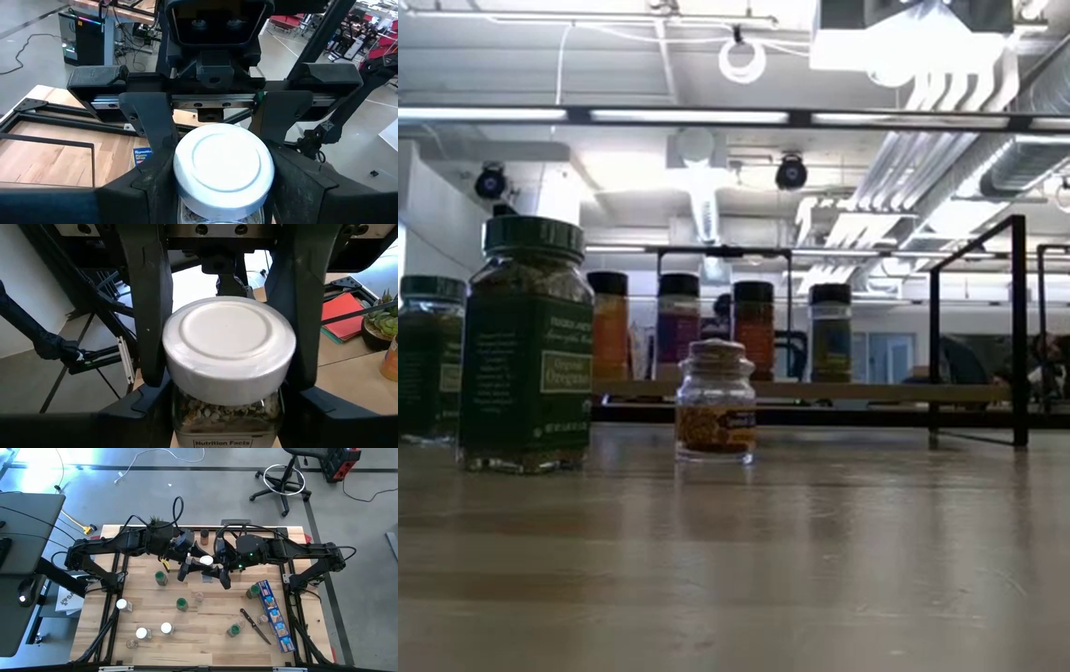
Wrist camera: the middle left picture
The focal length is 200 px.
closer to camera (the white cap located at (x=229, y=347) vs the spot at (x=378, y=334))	the white cap located at (x=229, y=347)
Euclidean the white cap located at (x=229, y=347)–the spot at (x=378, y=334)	52.5 centimetres
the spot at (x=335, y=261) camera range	12.7 centimetres
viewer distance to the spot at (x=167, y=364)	6.8 centimetres
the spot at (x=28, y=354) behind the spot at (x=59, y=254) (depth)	218.3 centimetres
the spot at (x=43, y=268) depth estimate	254.8 centimetres
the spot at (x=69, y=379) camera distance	199.9 centimetres
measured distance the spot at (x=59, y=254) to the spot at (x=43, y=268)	278.9 centimetres
